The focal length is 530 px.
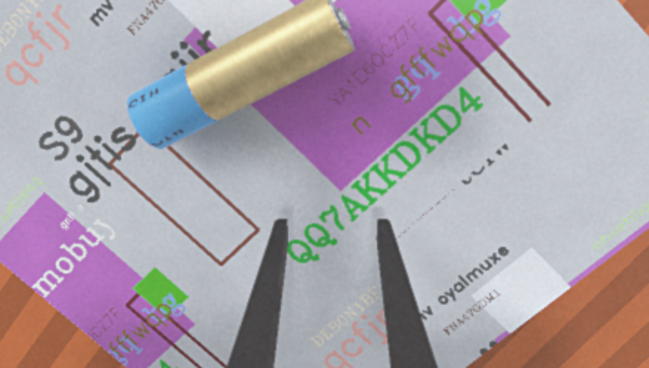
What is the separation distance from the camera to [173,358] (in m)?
0.153

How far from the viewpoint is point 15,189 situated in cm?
13.9

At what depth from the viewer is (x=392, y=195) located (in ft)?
0.430

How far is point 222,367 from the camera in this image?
6.02 inches

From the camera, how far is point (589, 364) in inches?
7.12

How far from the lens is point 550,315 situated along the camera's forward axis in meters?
0.176

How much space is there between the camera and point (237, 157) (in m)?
0.131

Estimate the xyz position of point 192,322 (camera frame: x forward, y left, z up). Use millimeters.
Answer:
(149, 35, -37)

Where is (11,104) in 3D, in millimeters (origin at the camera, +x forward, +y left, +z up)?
(131, 77, 20)

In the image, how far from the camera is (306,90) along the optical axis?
0.124m
